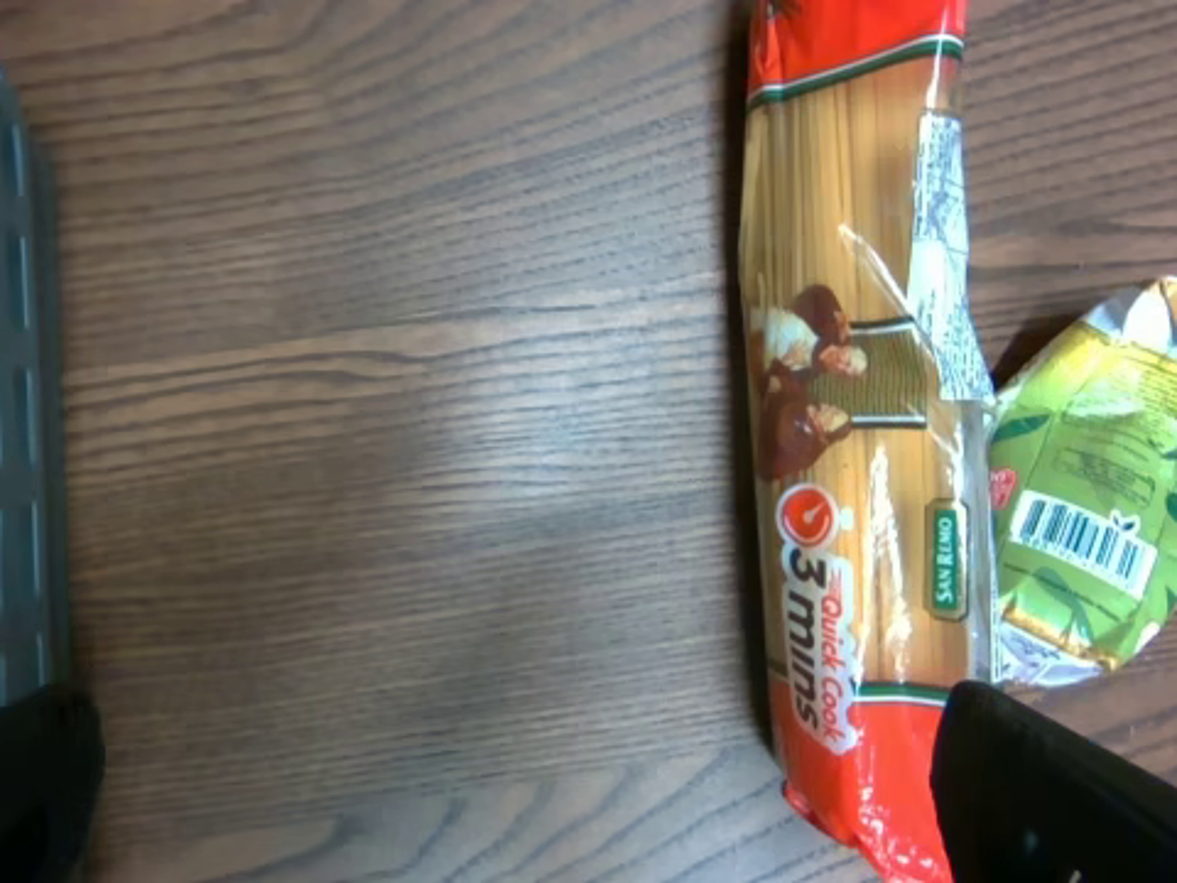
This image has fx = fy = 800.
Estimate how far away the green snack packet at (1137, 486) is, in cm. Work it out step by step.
Real size ≈ 11.1 cm
Opposite edges: (1137, 293), (1137, 648)
Size in the image = 648 − 293 = 355 px
Distance = focal length × real size ÷ size in the image = 800 × 11.1 ÷ 355 = 25.0 cm
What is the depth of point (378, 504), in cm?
26.6
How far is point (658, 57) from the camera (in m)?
0.268
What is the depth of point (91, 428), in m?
0.261
